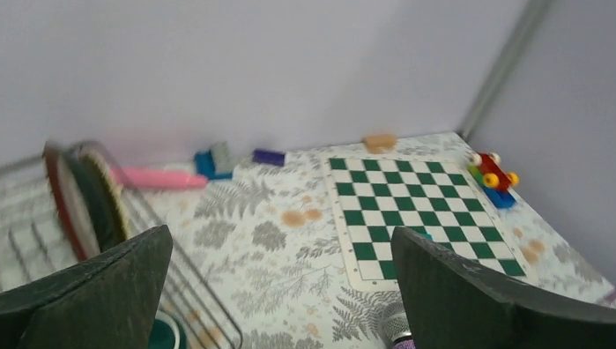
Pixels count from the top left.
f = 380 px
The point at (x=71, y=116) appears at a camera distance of 583 millimetres.
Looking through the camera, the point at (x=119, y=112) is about 609 millimetres away.
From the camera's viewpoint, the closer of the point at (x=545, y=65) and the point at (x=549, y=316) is the point at (x=549, y=316).
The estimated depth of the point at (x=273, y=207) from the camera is 680 millimetres.
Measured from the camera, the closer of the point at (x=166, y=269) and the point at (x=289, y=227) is the point at (x=166, y=269).
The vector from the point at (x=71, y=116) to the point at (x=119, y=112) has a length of 72 millimetres.
